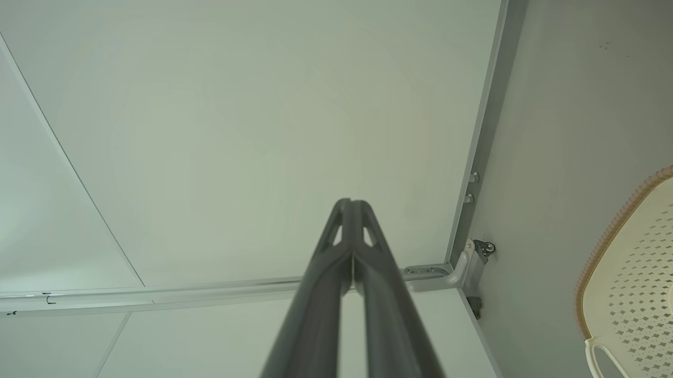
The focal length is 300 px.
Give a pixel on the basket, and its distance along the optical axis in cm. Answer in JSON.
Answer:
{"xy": [654, 268], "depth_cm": 38.3}

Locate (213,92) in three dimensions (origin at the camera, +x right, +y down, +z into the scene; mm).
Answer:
(-313, -247, 745)

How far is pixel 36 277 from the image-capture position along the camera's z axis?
3.430ft

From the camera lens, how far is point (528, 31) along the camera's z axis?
677 millimetres

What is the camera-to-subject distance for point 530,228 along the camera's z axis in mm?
737

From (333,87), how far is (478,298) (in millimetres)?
865

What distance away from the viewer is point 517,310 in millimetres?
816

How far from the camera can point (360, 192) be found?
0.93 m

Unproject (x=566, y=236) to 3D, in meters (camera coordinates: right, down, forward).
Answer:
(0.502, 0.104, 0.618)

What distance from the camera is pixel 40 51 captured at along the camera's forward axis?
667 millimetres

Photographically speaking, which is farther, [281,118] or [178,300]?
[178,300]

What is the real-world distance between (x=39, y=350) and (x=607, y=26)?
170.6cm

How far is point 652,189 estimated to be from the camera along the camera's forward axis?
12.22 inches

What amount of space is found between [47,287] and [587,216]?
5.554 feet

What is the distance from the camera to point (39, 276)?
1.04m

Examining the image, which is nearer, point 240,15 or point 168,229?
point 240,15

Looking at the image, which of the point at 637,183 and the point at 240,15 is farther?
the point at 240,15

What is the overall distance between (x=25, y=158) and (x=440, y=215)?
126.5 cm
